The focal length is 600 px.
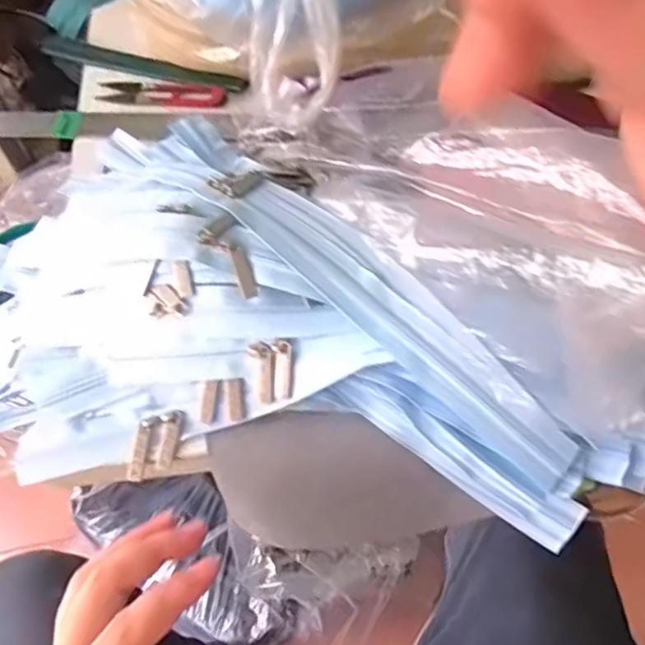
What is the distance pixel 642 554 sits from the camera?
1023 millimetres

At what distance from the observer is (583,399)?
33.3cm

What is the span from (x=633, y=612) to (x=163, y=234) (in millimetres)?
1041

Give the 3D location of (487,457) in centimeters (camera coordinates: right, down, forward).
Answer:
(9.9, 8.1, 36.3)

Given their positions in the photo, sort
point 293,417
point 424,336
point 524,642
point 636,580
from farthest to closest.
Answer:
point 636,580
point 524,642
point 293,417
point 424,336

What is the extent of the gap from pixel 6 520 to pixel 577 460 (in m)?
1.076

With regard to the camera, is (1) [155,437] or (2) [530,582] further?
(2) [530,582]

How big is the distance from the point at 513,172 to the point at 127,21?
42.6cm

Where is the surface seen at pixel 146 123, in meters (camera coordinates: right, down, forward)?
(-0.165, -0.186, 0.563)

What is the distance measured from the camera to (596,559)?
53.5cm

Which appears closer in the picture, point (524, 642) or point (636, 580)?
point (524, 642)

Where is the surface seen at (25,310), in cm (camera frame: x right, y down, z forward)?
(-21.4, -0.9, 43.4)

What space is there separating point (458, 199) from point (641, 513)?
36.00 inches

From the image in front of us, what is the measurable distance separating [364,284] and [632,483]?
0.202m

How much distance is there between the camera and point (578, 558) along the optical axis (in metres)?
0.520

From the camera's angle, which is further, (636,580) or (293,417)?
(636,580)

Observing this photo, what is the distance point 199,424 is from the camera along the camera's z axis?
387 mm

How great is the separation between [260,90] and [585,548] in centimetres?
46.7

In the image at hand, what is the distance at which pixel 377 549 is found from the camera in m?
0.781

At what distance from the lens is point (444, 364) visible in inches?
14.07

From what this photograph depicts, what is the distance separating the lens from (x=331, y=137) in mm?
509

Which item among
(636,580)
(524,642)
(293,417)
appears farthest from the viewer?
(636,580)

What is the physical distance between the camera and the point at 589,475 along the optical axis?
0.365 meters
